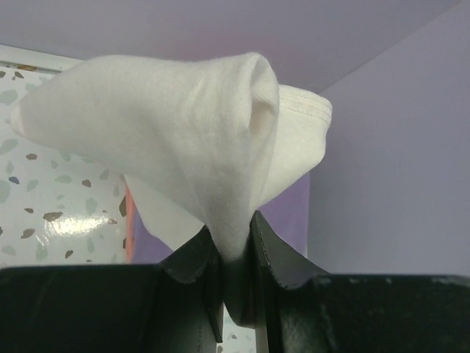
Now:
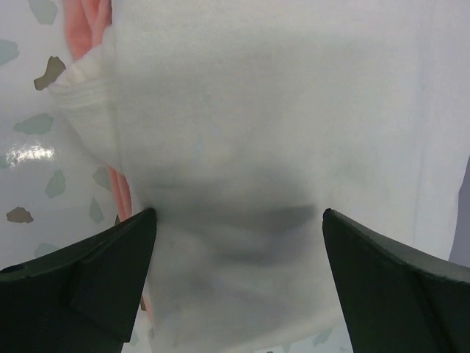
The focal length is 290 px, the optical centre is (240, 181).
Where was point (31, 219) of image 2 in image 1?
[90, 186]
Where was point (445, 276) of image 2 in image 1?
on the gripper
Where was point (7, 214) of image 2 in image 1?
[82, 181]
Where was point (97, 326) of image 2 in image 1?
on the gripper
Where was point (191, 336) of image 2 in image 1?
[142, 255]
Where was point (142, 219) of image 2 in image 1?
on the gripper
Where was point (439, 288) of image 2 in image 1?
on the gripper
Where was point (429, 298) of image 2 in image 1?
on the gripper
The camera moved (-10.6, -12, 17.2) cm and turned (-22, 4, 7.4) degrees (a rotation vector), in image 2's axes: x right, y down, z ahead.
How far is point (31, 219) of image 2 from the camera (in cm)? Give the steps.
Match in image 1: (90, 186)
Lens distortion: small
With the camera's turn undone = (90, 186) rotated by (22, -4, -7.4) degrees = (48, 91)
Shift in y = 91 - 219 = -128 px
Pixels from centre = 91 - 181 = -90 px
Depth = (focal length * move down - pixels from centre * move ahead) / shift = (290 * (-12) - (-90) * 17.2) / (-128) = (-3480 - (-1548)) / (-128) = -1932 / (-128) = 15.1 cm
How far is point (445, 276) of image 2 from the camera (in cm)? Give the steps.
Match in image 1: it moves with the camera, so can't triangulate
Estimated depth: about 6.2 cm
